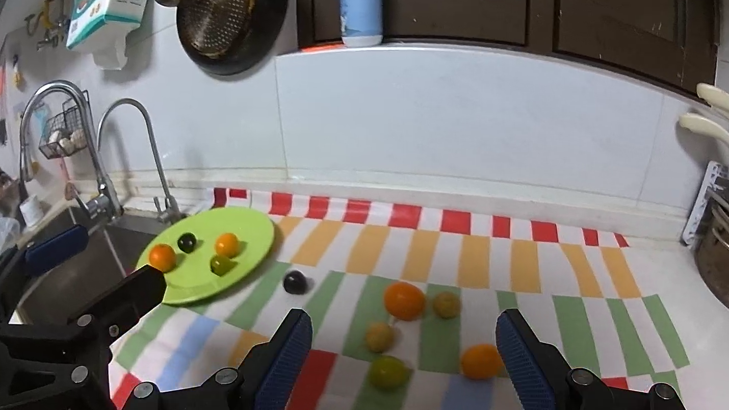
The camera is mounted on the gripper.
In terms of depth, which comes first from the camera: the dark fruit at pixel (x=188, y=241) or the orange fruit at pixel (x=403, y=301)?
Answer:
The orange fruit, it seems.
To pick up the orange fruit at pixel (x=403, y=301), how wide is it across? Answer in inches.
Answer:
About 1.6 inches, judging by the image.
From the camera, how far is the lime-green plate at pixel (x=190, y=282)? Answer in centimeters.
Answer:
It's roughly 33.0 centimeters from the lens.
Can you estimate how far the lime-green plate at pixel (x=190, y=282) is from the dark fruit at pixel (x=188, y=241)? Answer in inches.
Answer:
Looks like 3.0 inches.
